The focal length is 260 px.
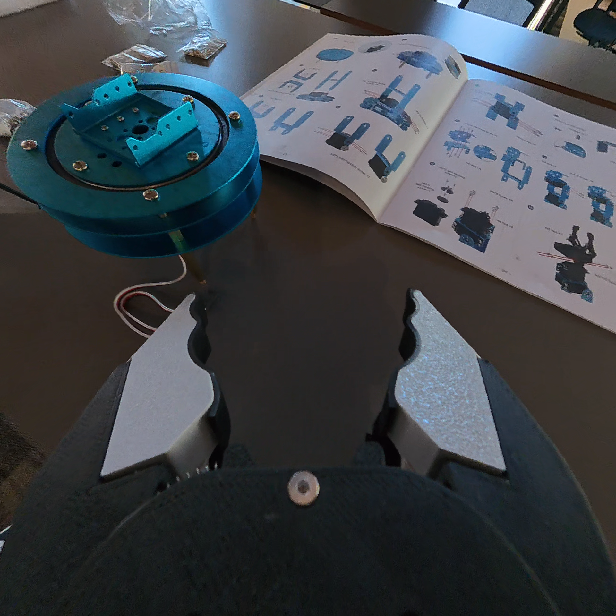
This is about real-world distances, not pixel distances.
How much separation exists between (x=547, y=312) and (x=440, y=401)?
184 millimetres

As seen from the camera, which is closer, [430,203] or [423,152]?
[430,203]

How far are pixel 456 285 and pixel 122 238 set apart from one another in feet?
0.706

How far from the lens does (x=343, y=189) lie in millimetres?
211

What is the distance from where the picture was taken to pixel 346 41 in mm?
346

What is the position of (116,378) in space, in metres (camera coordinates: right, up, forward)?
(-0.058, -0.021, 0.079)

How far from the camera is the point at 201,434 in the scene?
67mm

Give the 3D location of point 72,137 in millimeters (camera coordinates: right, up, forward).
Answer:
(-119, 86, 130)

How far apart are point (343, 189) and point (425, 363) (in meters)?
0.172

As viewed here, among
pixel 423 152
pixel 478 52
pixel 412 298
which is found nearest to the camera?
pixel 412 298

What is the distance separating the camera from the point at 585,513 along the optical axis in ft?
0.165

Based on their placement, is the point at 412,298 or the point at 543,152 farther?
the point at 543,152

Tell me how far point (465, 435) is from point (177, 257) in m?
0.200

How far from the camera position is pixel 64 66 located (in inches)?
11.49

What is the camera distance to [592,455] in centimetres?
15.0

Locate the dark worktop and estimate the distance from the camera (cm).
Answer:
(300, 266), 19.5 cm

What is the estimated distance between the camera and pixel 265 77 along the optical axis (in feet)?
1.008

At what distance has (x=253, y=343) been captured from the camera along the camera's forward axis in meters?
0.168
